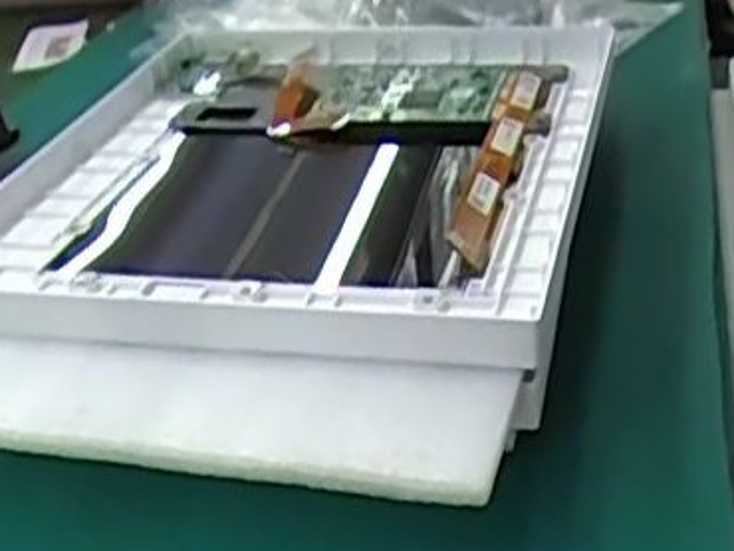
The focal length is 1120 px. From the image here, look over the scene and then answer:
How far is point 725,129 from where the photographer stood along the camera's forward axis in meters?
0.661

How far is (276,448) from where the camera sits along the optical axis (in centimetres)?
34.4

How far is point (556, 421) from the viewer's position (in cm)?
39.9

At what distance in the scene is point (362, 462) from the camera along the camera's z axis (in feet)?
1.089

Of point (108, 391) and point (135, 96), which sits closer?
point (108, 391)

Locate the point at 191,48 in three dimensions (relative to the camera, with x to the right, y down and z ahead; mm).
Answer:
(-104, -134, 666)

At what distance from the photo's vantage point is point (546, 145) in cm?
50.8

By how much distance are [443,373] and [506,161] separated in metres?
0.154

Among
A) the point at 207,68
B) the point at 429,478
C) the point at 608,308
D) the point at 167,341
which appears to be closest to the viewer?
the point at 429,478

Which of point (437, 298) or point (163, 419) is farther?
point (437, 298)

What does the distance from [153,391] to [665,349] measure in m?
0.202

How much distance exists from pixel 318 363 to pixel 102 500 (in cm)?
8.4

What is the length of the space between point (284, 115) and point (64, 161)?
118 mm

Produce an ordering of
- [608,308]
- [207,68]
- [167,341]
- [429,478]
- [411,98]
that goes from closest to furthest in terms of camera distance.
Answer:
[429,478] → [167,341] → [608,308] → [411,98] → [207,68]

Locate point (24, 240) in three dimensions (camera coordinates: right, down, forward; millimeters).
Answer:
(-148, -15, 485)

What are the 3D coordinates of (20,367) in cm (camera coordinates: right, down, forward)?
(-12.0, 3.2, 38.5)

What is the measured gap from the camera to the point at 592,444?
1.299 feet

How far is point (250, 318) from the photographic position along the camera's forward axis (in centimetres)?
38.3

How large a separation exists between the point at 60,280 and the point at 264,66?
240mm

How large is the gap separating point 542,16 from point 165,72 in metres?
0.265

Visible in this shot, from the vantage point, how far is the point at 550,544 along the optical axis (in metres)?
0.357

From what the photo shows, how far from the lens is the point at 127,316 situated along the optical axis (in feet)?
1.290

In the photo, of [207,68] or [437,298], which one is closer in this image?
[437,298]
